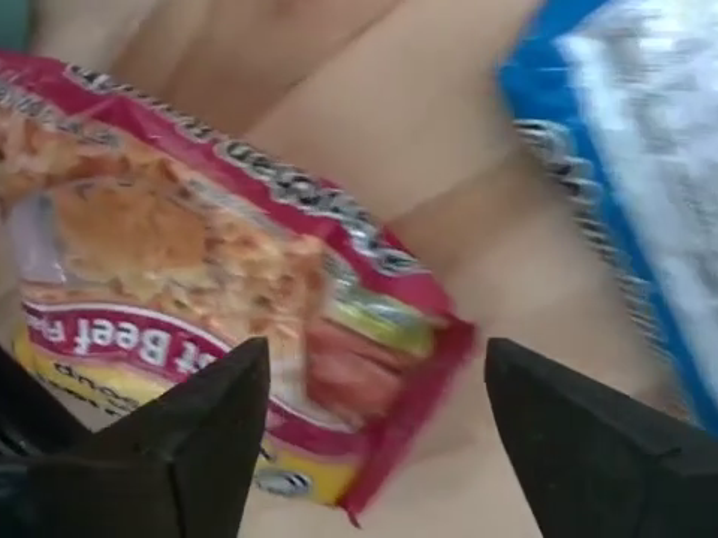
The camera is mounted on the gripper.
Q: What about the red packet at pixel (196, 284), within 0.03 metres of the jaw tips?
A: no
